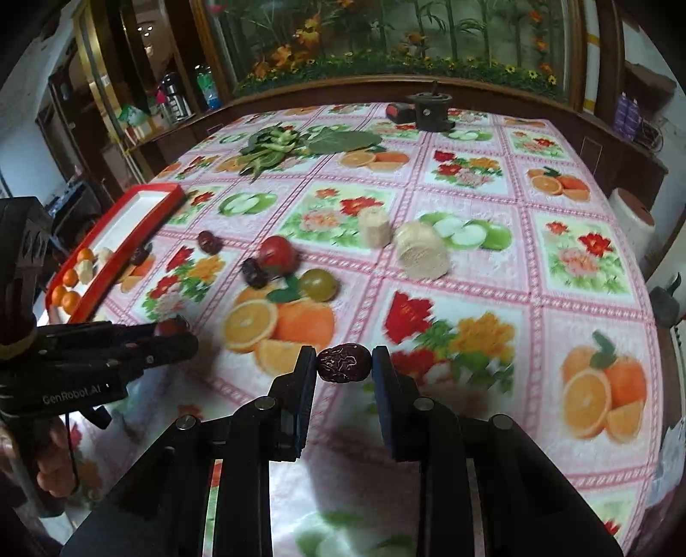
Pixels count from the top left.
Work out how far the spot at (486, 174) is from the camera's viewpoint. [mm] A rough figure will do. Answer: 257
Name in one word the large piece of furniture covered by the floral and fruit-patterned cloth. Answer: Table
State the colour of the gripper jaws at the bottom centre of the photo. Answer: The gripper jaws are black.
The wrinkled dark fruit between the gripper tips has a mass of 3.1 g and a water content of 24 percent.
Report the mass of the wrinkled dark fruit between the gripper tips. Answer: 3.1 g
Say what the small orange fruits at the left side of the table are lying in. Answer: A red-rimmed tray
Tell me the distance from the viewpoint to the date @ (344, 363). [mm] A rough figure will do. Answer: 112
